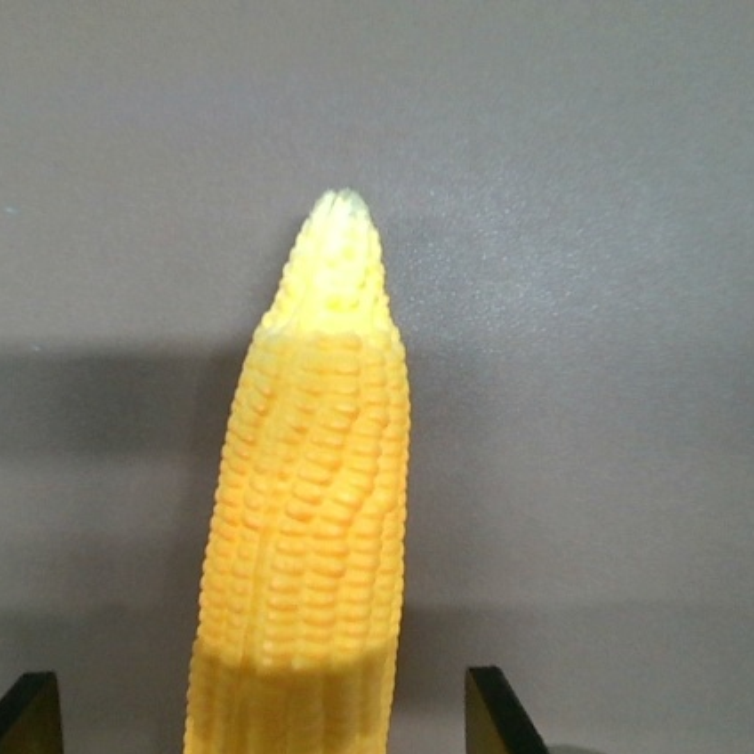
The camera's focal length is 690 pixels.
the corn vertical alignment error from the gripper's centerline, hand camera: up: 3.5 cm
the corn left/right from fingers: right: 0.9 cm
